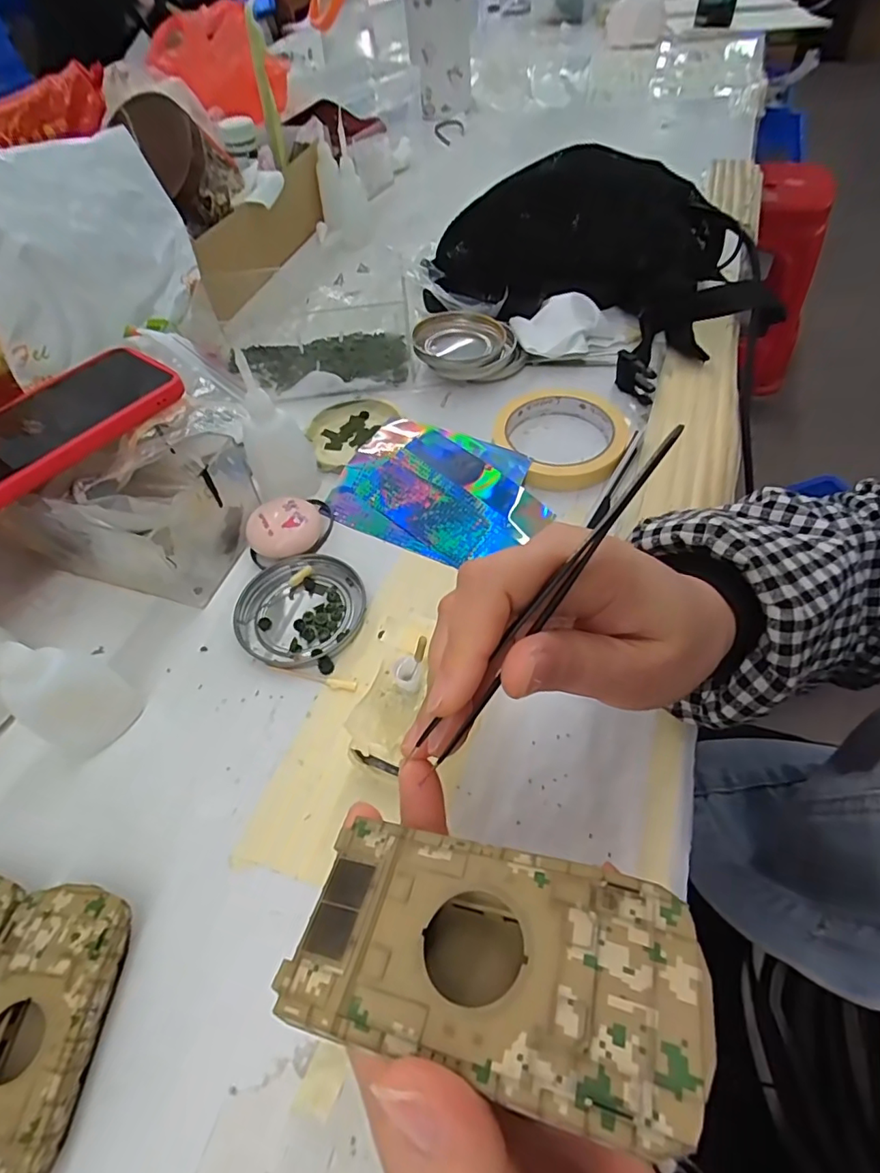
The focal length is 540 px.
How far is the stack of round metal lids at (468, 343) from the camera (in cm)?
46.7
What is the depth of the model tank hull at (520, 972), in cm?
13.6
